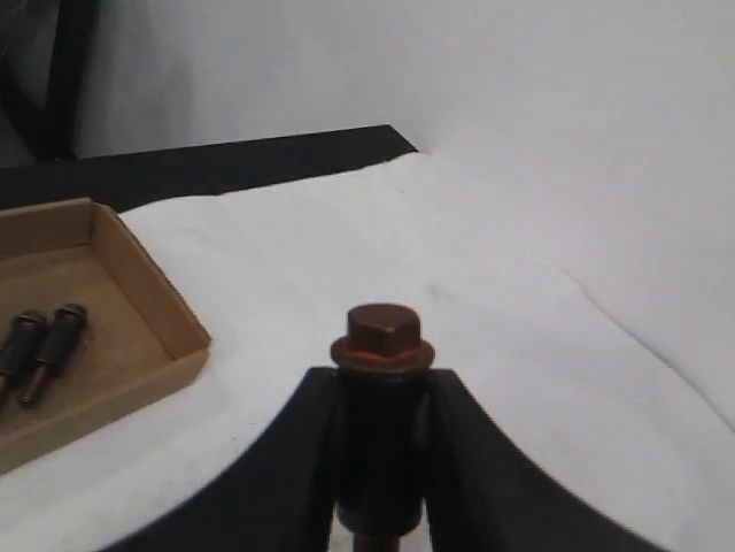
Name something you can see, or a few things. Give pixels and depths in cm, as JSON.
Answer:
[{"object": "cardboard box", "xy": [151, 297], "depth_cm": 41.1}, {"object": "sleeved bolt", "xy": [381, 346], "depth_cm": 10.6}]

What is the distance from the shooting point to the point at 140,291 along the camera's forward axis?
1.367 ft

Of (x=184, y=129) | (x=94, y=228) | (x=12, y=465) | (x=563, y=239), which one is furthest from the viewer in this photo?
(x=184, y=129)

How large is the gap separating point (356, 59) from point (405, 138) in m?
0.136

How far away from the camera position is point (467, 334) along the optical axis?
574 millimetres

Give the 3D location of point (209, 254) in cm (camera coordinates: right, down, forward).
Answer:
(-13.9, 0.3, 49.6)

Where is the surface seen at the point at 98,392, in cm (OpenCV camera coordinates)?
(-17.2, 9.0, 36.3)

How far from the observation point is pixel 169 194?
1.742 feet

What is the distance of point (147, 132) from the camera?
4.199 feet

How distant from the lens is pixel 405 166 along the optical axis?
77.3cm

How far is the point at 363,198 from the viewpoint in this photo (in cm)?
67.4

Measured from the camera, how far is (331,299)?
524 millimetres

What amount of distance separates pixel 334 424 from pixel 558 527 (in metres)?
0.048

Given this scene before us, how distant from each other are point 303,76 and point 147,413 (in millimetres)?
662

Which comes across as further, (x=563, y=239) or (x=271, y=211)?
(x=563, y=239)

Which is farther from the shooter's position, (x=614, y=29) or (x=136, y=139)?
(x=136, y=139)

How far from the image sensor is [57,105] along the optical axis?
139.4 centimetres

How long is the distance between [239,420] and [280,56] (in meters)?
0.691
